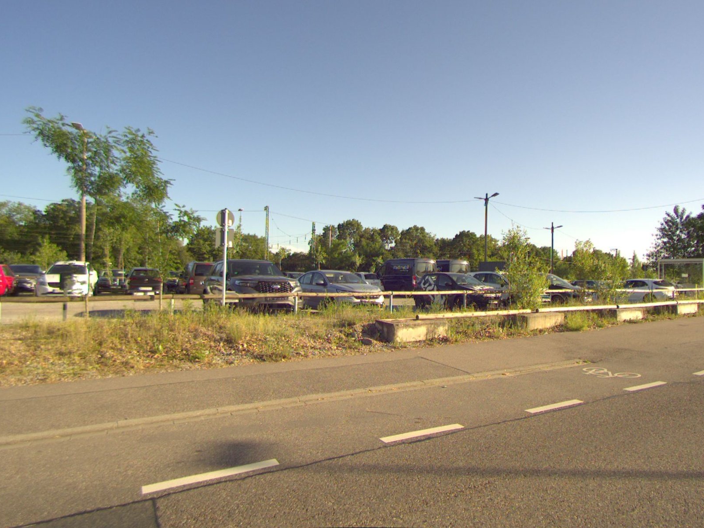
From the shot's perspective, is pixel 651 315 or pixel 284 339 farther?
pixel 651 315

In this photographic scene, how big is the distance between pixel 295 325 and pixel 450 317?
4501 mm

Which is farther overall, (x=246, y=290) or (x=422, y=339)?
(x=246, y=290)

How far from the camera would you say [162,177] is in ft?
30.7

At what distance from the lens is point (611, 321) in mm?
12300

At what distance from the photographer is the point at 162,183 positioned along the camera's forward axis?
30.8 feet

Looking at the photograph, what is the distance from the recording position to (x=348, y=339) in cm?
876

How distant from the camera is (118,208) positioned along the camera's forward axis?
848cm

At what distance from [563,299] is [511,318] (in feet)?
15.4

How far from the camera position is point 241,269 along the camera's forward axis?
12529mm

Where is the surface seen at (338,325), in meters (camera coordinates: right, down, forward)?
(-0.30, 1.31, 9.59)

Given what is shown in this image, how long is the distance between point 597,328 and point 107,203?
11566mm

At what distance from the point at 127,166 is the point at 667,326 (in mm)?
13820

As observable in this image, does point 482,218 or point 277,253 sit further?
point 482,218

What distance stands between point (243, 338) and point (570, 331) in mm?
7828

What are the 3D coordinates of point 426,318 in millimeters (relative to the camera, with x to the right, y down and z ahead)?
(1690, 1192, 9797)

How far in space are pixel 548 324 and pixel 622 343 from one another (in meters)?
2.55

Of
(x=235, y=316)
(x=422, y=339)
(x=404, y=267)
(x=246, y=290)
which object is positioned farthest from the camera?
(x=404, y=267)

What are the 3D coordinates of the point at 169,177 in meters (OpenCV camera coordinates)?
(-3.92, -1.77, 9.46)

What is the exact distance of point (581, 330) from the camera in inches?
427

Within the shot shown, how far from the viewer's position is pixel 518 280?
1448 cm

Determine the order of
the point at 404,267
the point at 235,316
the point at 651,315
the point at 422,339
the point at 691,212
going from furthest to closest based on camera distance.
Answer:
1. the point at 691,212
2. the point at 404,267
3. the point at 651,315
4. the point at 422,339
5. the point at 235,316

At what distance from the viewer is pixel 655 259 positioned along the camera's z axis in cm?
2543
